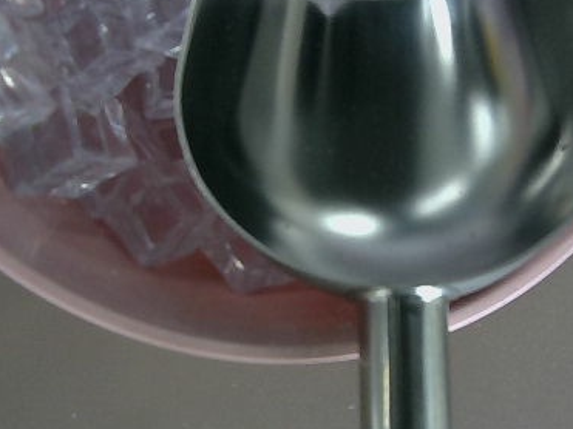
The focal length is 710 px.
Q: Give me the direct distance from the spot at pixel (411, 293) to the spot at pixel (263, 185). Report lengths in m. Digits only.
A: 0.042
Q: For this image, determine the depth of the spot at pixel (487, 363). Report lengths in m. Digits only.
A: 0.261
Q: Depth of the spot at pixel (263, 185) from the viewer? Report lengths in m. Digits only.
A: 0.155
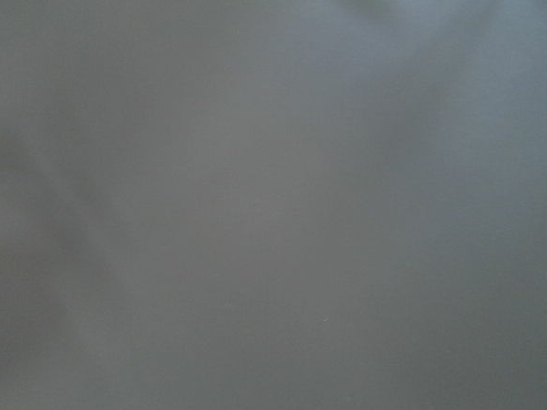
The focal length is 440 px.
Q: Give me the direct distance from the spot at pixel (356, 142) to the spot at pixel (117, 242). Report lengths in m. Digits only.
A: 0.202
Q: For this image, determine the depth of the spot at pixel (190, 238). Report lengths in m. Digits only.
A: 0.317
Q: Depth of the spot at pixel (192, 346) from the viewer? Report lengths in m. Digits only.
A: 0.302
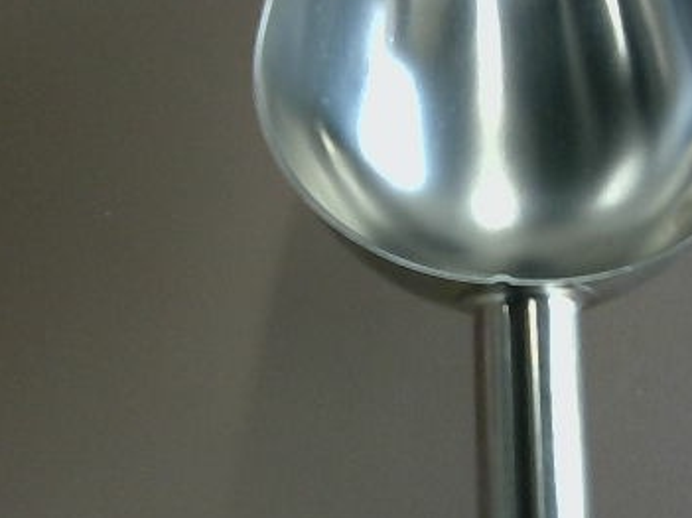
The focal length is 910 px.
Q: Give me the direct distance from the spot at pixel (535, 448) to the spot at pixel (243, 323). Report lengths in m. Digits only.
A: 0.149
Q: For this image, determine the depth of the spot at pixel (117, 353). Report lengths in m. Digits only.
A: 0.293
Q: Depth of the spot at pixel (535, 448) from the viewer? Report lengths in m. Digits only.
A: 0.153
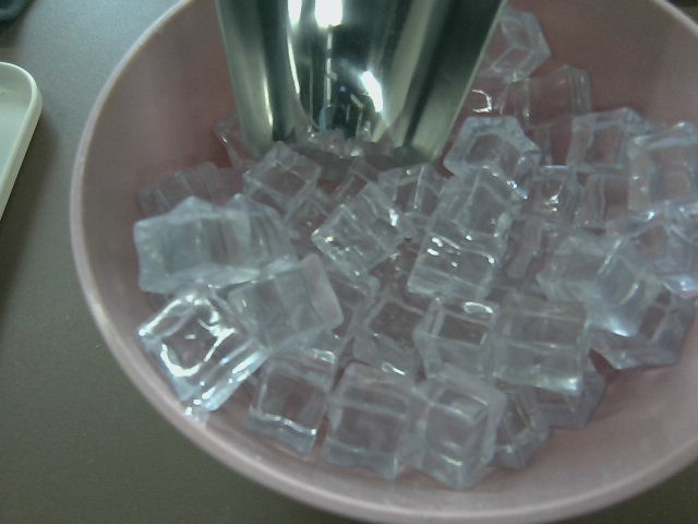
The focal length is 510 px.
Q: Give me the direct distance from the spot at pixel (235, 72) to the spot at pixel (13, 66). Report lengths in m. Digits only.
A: 0.195
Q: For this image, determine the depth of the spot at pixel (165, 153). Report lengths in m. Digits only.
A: 0.179
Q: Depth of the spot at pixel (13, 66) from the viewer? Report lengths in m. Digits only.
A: 0.280
